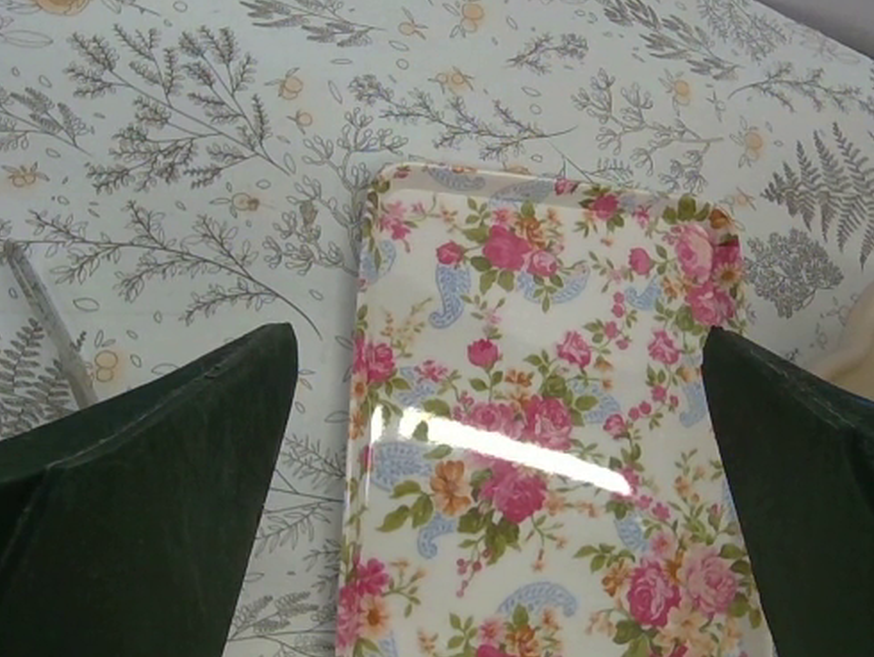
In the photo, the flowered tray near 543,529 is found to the right of the gripper.
